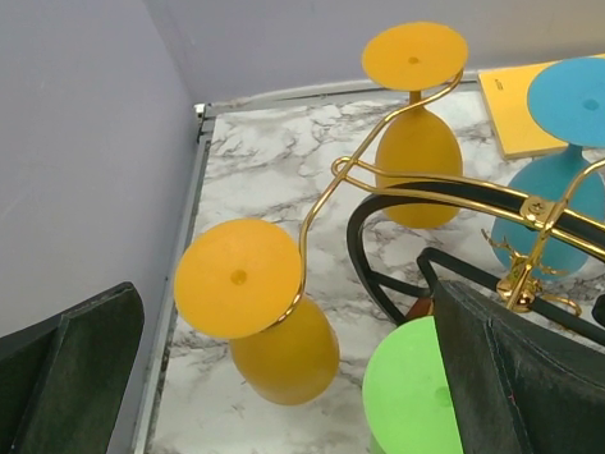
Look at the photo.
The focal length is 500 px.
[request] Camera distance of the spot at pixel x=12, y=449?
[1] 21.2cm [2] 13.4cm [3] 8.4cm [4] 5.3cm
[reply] [3]
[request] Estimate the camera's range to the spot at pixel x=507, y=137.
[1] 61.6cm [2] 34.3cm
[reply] [1]
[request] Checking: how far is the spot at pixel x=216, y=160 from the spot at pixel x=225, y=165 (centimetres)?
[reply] 1.8cm.
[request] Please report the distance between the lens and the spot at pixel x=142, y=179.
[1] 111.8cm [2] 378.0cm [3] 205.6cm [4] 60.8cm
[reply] [4]
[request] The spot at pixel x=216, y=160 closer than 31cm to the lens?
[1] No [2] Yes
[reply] [1]
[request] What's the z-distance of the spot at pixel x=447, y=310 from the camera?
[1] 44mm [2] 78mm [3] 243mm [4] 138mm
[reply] [4]
